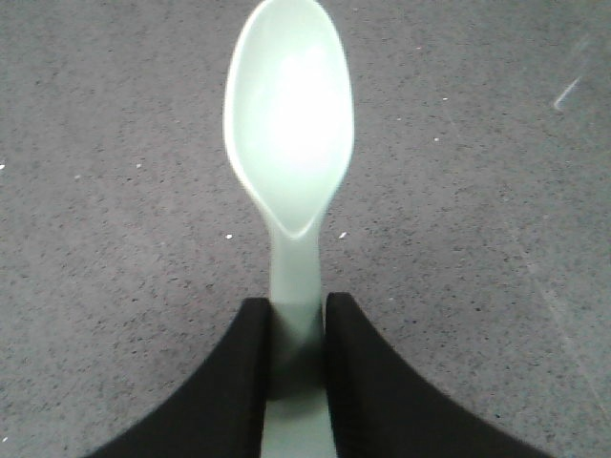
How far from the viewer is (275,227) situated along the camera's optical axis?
0.400ft

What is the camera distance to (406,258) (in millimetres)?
438

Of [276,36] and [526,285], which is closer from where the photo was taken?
[276,36]

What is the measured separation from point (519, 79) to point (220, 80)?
0.332 metres

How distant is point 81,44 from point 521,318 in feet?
1.747

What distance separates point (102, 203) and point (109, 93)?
13.3cm

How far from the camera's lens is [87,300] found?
40.8cm

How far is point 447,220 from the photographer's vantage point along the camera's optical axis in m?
0.454

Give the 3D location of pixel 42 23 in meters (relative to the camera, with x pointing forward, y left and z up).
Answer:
(0.546, 0.289, 0.212)

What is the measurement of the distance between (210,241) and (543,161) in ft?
1.125

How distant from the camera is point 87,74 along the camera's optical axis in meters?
0.516

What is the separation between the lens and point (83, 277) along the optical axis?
1.367 feet

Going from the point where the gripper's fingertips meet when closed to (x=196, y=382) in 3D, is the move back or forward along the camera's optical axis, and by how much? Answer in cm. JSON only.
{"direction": "back", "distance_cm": 4.1}

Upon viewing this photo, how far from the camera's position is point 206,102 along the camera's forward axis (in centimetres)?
50.5

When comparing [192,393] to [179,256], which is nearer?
[192,393]

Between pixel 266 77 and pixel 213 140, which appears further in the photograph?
pixel 213 140

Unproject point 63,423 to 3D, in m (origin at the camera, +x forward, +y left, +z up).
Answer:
(0.368, 0.179, -0.166)

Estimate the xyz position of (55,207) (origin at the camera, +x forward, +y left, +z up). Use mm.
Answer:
(444, 223, 1)

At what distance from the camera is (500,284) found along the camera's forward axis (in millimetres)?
430

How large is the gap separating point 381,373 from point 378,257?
1.188 ft

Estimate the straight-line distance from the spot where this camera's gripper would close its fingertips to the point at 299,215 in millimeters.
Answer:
29

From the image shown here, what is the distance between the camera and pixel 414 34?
553 mm

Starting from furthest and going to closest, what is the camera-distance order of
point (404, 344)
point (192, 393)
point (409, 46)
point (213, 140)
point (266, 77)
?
point (409, 46), point (213, 140), point (404, 344), point (266, 77), point (192, 393)

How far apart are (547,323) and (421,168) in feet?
0.587

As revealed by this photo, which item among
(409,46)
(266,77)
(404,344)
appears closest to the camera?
(266,77)

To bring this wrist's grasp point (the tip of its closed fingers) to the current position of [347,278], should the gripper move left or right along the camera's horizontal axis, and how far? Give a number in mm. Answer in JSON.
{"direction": "right", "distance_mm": 47}

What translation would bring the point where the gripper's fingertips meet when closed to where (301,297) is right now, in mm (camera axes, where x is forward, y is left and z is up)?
(1, -1, 7)
